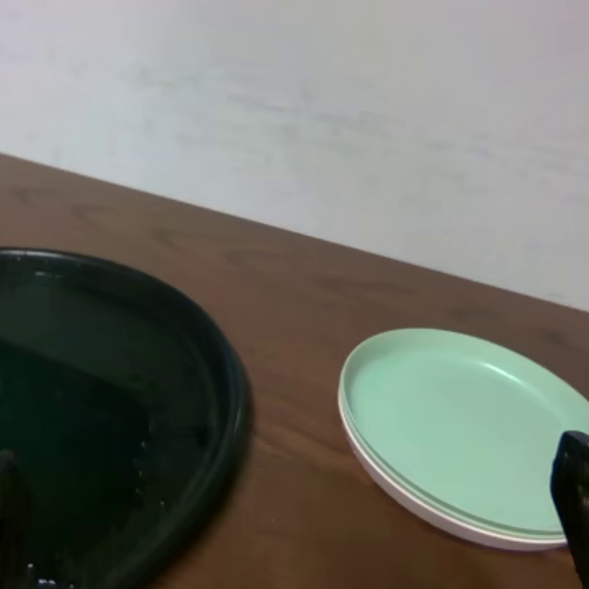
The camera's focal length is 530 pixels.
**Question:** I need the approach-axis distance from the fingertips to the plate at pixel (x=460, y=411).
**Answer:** 0.244 m in the pointing direction.

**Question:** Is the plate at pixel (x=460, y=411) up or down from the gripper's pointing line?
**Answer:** Go down.

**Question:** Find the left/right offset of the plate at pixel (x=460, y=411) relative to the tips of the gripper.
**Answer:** 0.133 m right, approximately.

